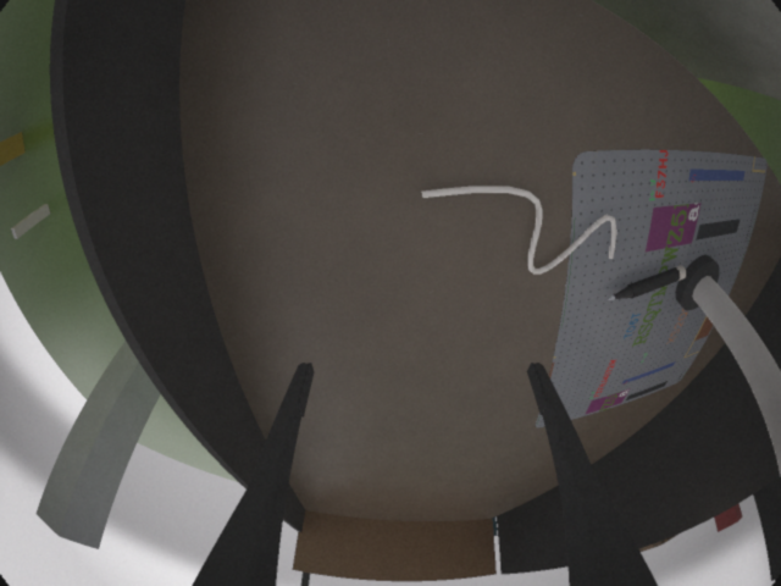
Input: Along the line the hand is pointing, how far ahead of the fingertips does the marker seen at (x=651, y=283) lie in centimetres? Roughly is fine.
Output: roughly 15 cm
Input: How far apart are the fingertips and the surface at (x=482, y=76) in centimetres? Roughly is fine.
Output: roughly 22 cm
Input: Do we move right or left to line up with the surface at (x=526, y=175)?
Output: right
